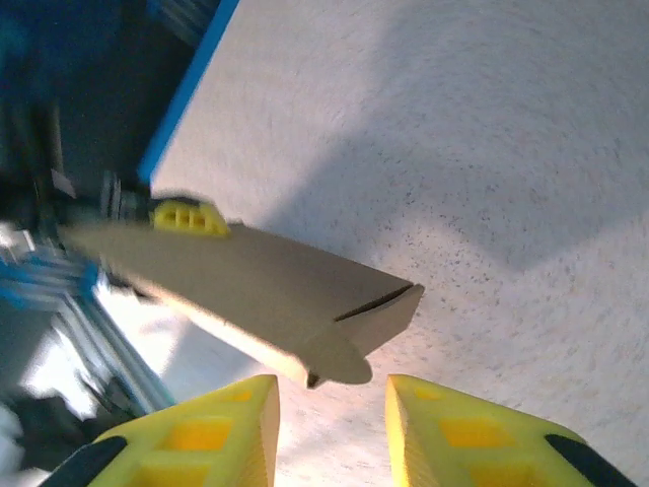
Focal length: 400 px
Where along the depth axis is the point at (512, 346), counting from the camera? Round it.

31cm

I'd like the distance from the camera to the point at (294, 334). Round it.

19cm

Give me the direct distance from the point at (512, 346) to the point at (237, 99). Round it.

50cm

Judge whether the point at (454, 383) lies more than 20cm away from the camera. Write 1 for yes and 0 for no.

1

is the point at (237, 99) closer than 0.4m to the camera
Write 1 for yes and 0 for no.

0

